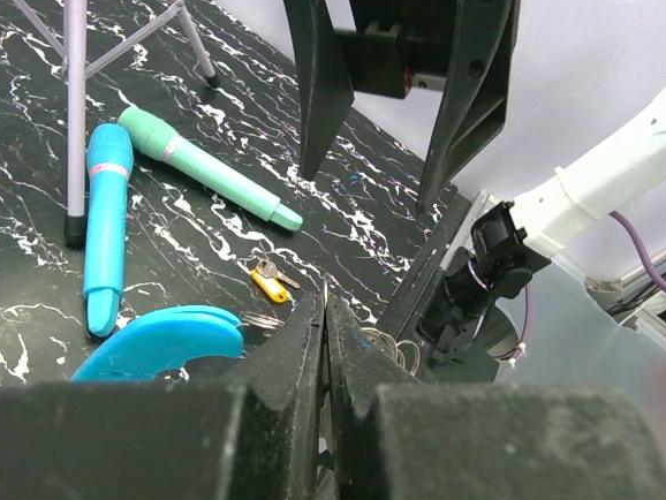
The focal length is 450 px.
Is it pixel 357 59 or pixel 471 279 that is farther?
pixel 471 279

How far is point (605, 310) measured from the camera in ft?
2.54

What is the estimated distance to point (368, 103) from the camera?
0.81 m

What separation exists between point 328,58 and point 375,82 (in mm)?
40

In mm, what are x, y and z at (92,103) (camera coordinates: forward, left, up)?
(541, 292, 178)

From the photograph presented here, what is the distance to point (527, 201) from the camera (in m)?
0.50

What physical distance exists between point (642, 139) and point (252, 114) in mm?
489

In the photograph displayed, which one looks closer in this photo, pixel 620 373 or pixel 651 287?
pixel 620 373

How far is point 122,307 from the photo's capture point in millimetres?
405

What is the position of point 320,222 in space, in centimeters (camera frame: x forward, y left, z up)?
(58.9, 1.6, 3.5)

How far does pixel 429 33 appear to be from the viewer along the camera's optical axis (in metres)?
0.25

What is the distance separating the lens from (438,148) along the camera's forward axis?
24.2 centimetres

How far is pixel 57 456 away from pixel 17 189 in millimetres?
497

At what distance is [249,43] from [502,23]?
2.236 ft

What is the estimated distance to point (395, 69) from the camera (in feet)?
0.92

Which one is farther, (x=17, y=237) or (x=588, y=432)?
(x=17, y=237)

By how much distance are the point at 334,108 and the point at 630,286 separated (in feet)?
2.32

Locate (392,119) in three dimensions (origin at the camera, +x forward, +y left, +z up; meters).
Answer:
(0.811, -0.106, 0.235)

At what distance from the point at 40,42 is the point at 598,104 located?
0.78 m

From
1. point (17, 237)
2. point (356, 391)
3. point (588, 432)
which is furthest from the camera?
point (17, 237)

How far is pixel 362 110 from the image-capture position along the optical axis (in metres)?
0.82

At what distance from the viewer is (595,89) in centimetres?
66.0

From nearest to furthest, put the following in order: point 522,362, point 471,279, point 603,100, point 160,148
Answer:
1. point 160,148
2. point 471,279
3. point 522,362
4. point 603,100
